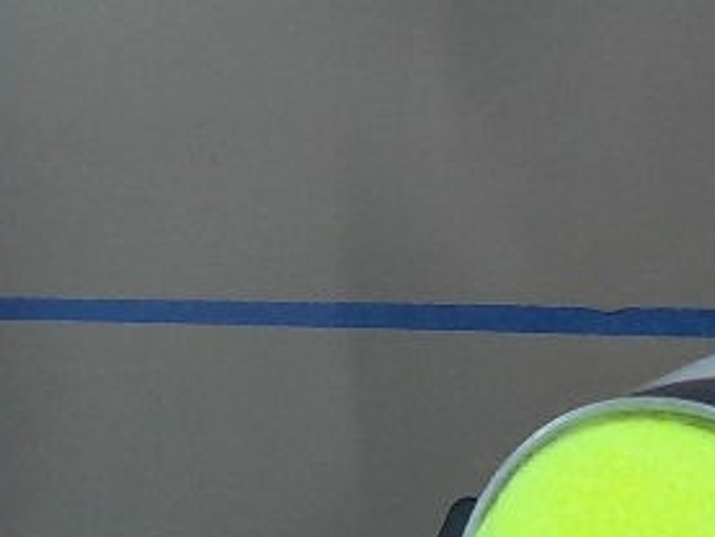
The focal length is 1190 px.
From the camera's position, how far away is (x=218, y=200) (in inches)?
19.71

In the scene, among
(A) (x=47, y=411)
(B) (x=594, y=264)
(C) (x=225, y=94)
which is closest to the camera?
(B) (x=594, y=264)

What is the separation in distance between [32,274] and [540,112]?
25.2 cm

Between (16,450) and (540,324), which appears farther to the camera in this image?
(16,450)

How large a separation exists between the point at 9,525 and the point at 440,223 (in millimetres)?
255

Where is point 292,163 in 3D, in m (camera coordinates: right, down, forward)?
(-0.026, -0.042, 0.482)

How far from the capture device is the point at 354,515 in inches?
18.66

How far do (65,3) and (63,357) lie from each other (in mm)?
157

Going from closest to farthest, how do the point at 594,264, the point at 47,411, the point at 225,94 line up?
the point at 594,264 → the point at 225,94 → the point at 47,411

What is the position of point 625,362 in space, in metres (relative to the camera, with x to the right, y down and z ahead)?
(0.095, 0.033, 0.417)

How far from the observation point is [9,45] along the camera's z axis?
555 mm

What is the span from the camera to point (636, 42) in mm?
409

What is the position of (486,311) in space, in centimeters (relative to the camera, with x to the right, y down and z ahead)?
(4.8, 1.6, 44.3)

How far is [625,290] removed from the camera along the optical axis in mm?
415

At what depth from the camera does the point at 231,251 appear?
0.50m

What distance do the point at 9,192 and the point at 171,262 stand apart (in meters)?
0.10

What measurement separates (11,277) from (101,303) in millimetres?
53

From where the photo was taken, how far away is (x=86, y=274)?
537mm

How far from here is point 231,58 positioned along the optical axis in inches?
19.49

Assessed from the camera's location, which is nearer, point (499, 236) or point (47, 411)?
point (499, 236)

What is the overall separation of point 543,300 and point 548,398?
0.116ft

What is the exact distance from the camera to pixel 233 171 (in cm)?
49.6
